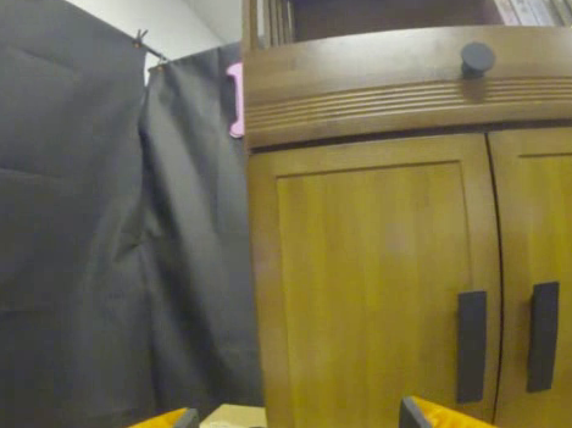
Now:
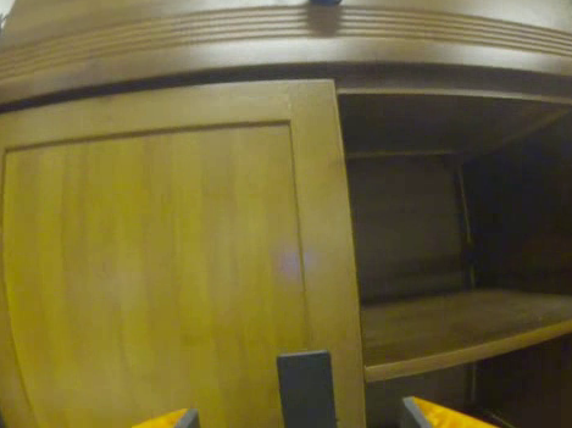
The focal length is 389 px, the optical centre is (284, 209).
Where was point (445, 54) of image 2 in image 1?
moved
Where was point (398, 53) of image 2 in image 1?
moved
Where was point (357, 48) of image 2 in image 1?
moved
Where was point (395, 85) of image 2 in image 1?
moved
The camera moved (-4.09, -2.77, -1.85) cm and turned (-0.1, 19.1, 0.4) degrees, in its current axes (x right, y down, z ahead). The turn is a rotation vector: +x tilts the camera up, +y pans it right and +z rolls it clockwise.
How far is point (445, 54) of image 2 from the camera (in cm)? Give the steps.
Same point in image 1: it moved, so can't triangulate
Depth: about 22.4 cm
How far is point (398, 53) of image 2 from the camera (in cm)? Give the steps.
Same point in image 1: it moved, so can't triangulate
Depth: about 22.2 cm
